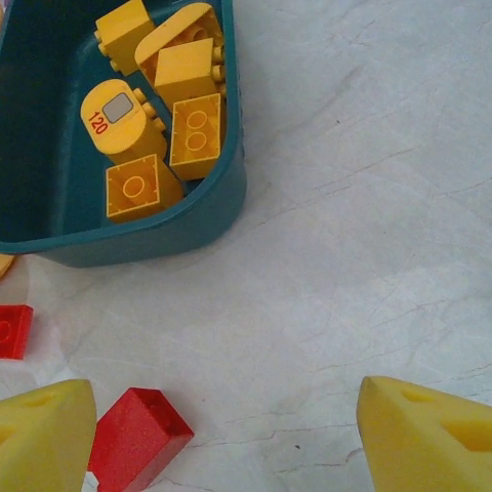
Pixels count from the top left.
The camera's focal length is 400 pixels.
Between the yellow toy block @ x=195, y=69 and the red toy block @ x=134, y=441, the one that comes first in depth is the red toy block.
